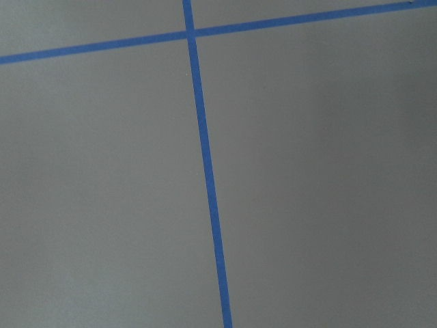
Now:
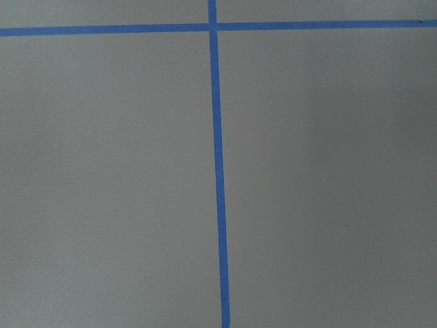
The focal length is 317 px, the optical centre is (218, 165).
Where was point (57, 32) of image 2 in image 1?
[36, 56]
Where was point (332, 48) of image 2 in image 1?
[317, 42]
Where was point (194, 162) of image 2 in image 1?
[183, 173]
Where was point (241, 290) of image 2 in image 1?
[242, 298]
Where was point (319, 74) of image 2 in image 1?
[305, 71]
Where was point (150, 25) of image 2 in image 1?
[127, 39]
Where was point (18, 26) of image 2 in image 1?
out of view
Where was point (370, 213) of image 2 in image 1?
[370, 210]
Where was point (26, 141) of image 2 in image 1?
[17, 167]
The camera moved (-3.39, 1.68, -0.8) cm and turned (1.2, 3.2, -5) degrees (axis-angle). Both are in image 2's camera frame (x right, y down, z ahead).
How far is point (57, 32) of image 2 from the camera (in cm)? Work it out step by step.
Same point in image 1: (36, 56)
Lens distortion: small
Without the rotation = (36, 56) rotated by (-1.2, -3.2, 5) degrees = (24, 43)
Disparity in x = 24 - 57 = -33 px
Pixels from centre = 24 - 218 = -194 px
Depth = (focal length · move right - pixels from centre · move ahead) / disparity = (317 · (-3.39) - (-194) · (-0.8)) / (-33) = (-1074.63 - 155.2) / (-33) = -1229.83 / (-33) = 37.3 cm
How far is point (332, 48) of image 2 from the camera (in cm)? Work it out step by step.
Same point in image 1: (317, 42)
Lens distortion: small
Without the rotation = (317, 42) rotated by (-1.2, -3.2, 5) degrees = (307, 60)
Disparity in x = 307 - 332 = -25 px
Pixels from centre = 307 - 218 = 89 px
Depth = (focal length · move right - pixels from centre · move ahead) / disparity = (317 · (-3.39) - 89 · (-0.8)) / (-25) = (-1074.63 - (-71.2)) / (-25) = -1003.43 / (-25) = 40.1 cm
